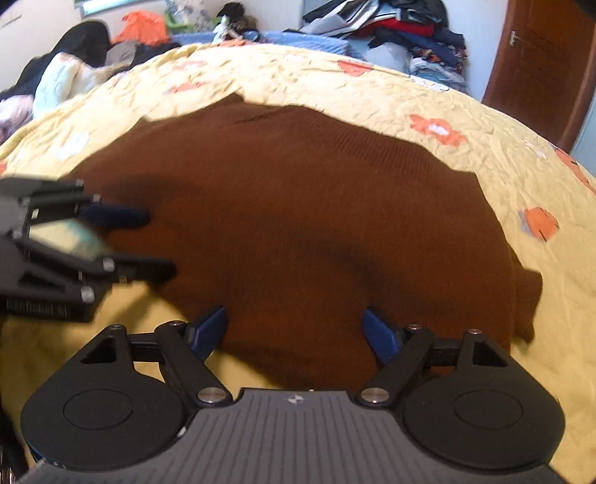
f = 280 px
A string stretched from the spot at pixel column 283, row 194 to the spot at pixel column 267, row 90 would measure 0.29 metres.
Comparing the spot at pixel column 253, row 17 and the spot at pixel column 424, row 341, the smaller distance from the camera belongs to the spot at pixel column 424, row 341.
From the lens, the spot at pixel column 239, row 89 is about 0.40 metres away.
